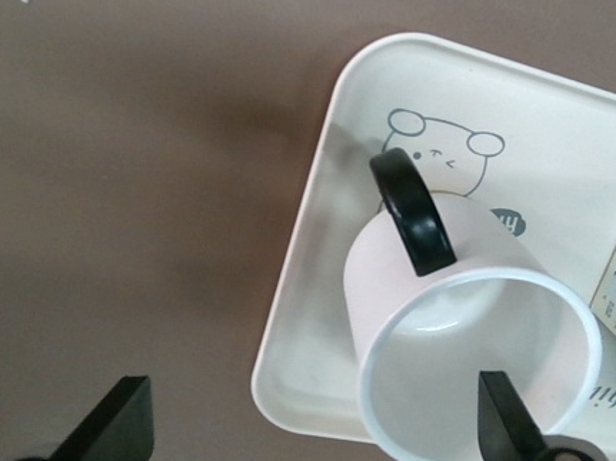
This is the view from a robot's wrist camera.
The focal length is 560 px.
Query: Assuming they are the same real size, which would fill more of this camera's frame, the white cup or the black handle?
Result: The black handle.
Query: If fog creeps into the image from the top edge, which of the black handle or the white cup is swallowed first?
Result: The black handle.
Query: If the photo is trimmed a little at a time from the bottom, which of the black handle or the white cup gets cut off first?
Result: The white cup.
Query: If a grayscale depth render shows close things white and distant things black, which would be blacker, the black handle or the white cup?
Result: The white cup.
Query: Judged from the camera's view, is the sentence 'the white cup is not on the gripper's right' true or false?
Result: False.
